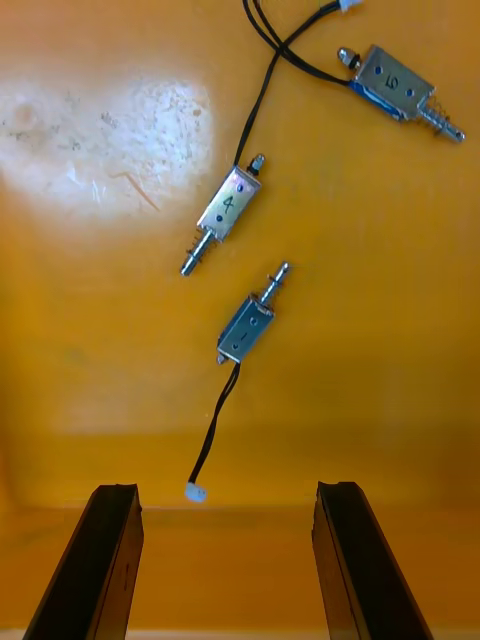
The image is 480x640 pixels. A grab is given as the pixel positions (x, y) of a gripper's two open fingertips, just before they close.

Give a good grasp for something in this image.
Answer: [[224, 286], [288, 327]]

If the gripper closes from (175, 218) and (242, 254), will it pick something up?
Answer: Yes

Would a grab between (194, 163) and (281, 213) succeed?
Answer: Yes

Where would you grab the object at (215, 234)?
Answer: [[186, 192], [252, 239]]

